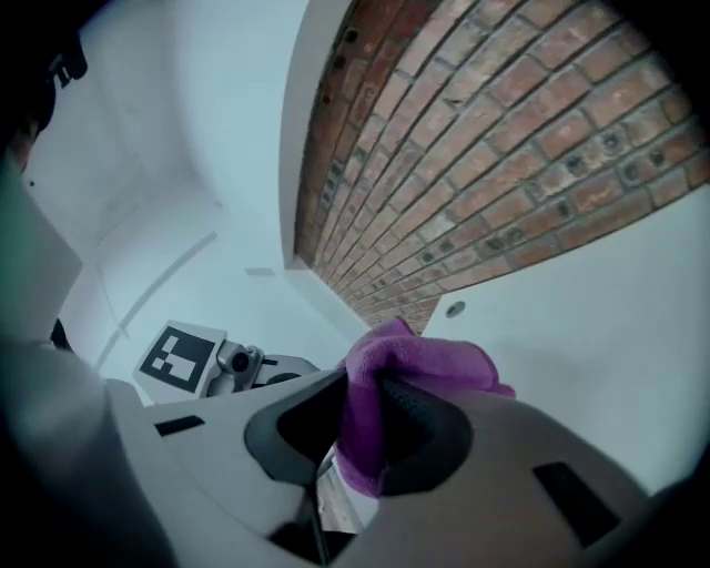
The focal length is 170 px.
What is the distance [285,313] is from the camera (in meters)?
1.15

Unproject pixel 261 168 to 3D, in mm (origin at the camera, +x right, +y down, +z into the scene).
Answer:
(-348, -422, 467)

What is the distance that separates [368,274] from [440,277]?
1.162 feet

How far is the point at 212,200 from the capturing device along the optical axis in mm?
1186

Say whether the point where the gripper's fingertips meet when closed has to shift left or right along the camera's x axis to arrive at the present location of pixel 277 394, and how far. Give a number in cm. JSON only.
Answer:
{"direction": "left", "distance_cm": 3.1}

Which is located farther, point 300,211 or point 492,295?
point 300,211

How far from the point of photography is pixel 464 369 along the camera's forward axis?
0.08m

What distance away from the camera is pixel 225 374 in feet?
0.38

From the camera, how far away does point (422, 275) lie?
573 millimetres

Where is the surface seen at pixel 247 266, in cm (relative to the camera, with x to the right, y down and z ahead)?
(-87.8, -15.9, 116.5)

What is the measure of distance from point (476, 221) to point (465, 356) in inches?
15.01

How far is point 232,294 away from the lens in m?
1.08

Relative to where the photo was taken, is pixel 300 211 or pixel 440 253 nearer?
pixel 440 253

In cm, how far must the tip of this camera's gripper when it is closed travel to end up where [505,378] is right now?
27.2

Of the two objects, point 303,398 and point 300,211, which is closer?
point 303,398

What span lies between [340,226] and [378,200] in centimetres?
25.0

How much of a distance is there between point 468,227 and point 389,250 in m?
0.28

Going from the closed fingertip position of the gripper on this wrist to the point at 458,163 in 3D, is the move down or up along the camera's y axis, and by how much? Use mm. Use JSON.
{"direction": "up", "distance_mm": 314}

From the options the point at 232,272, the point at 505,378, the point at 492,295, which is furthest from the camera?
the point at 232,272

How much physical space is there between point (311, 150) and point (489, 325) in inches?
29.03

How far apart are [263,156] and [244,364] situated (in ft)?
2.00

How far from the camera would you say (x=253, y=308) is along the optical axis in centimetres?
110.1

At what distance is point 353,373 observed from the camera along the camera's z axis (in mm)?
96

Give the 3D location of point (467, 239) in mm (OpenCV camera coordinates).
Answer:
(277, -124, 378)

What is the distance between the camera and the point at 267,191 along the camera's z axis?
0.55 m

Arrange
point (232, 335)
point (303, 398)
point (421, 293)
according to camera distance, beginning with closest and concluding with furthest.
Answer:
point (303, 398) → point (421, 293) → point (232, 335)

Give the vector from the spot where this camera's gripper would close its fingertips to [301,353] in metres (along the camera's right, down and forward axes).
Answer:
(-0.406, 0.415, 0.991)
